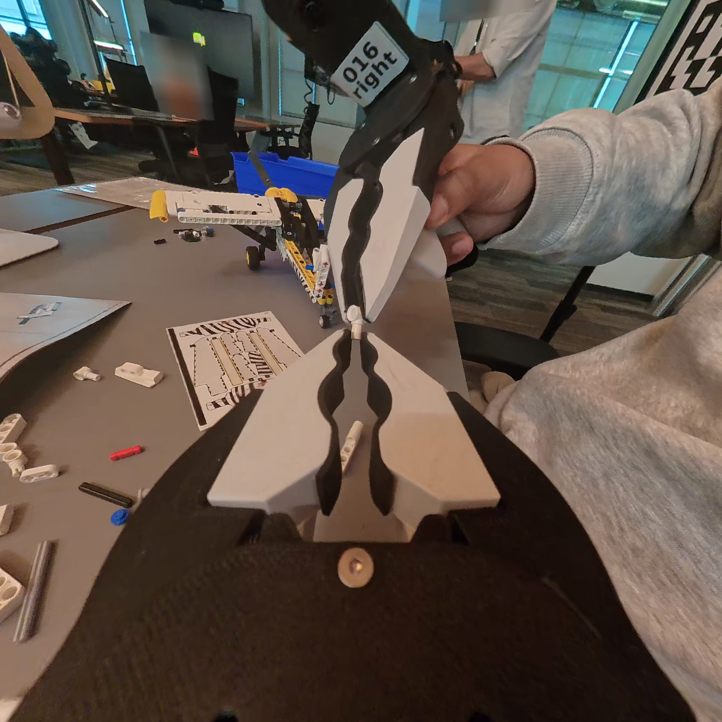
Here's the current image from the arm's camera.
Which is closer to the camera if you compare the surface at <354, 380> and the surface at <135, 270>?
the surface at <354, 380>

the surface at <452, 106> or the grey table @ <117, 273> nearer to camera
the surface at <452, 106>

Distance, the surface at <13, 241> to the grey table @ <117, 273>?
150 millimeters

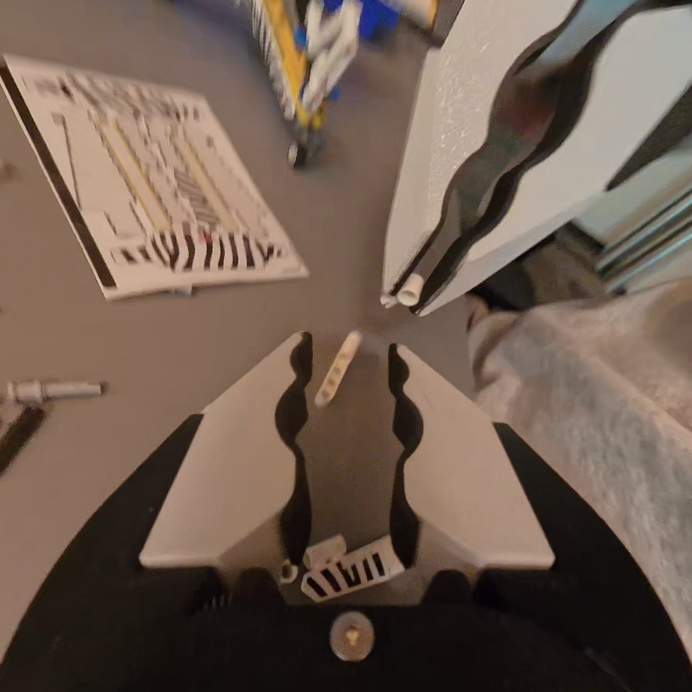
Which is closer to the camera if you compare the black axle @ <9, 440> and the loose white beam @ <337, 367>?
the black axle

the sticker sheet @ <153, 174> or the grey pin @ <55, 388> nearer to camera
the grey pin

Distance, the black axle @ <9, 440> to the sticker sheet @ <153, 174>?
147 millimeters

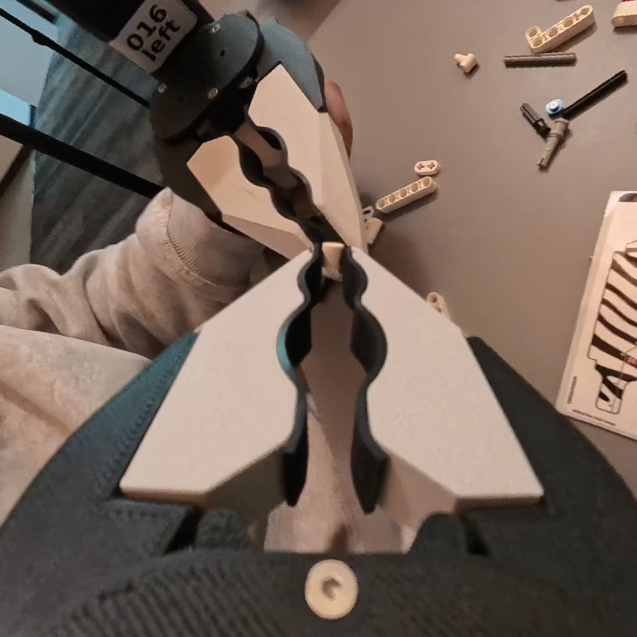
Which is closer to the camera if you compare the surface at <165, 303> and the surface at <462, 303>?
the surface at <462, 303>

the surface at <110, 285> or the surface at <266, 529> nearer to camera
the surface at <266, 529>

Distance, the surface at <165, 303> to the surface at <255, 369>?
311 millimeters

